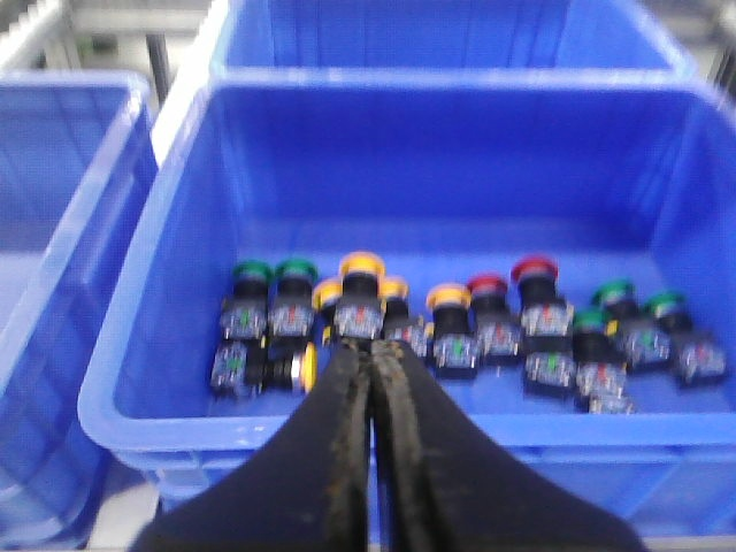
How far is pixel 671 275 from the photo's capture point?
1.706ft

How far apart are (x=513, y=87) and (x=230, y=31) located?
10.67 inches

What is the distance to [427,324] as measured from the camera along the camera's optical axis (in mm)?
490

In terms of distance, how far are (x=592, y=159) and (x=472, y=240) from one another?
0.435 ft

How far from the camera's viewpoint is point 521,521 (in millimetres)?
55

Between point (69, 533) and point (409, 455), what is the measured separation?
351 mm

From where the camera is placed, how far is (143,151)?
43.5cm

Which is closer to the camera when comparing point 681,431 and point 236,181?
point 681,431

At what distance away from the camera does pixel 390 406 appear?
9.1 centimetres

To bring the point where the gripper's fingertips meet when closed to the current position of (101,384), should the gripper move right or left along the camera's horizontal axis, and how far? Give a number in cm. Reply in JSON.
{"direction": "left", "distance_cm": 12.2}

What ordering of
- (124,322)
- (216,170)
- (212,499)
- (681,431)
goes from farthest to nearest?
1. (216,170)
2. (124,322)
3. (681,431)
4. (212,499)

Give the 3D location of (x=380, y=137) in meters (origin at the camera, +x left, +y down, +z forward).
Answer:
(-0.010, -0.101, 0.498)

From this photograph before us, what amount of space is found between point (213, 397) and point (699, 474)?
0.312 meters

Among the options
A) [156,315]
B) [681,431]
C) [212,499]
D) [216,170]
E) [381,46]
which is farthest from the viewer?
[381,46]

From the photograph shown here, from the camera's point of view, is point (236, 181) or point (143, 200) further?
point (236, 181)

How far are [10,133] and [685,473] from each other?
1.797 feet

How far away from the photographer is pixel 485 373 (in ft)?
1.495

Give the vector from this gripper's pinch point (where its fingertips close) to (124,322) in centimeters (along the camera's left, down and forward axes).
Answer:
(12.2, 0.2, 17.0)

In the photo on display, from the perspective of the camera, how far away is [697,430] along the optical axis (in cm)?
25.6

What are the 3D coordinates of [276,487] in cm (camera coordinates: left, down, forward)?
(1.0, 2.6, 6.4)

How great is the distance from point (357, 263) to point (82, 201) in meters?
0.203

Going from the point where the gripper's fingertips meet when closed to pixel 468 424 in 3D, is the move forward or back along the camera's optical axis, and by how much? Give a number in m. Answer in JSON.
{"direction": "back", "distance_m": 0.035}

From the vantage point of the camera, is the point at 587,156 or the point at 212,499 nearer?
the point at 212,499

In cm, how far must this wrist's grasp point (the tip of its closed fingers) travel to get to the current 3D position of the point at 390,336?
32.7

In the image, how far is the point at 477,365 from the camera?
44.0 cm

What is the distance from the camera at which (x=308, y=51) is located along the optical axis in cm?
75.3

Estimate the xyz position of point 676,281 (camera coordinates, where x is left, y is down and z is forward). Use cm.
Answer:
(-27.4, 2.6, 51.0)
